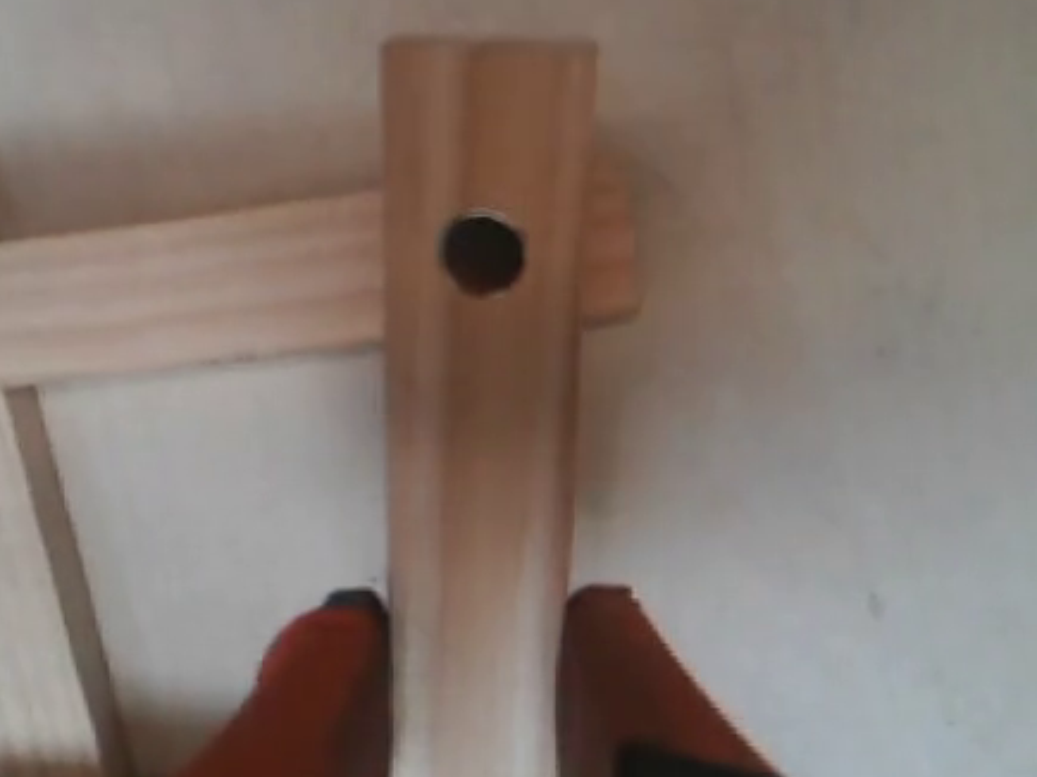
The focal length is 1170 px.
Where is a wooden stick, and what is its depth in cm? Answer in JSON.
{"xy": [485, 117], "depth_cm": 9.5}
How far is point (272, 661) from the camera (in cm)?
9.9
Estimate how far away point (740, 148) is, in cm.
12.7
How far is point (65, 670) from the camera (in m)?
0.157
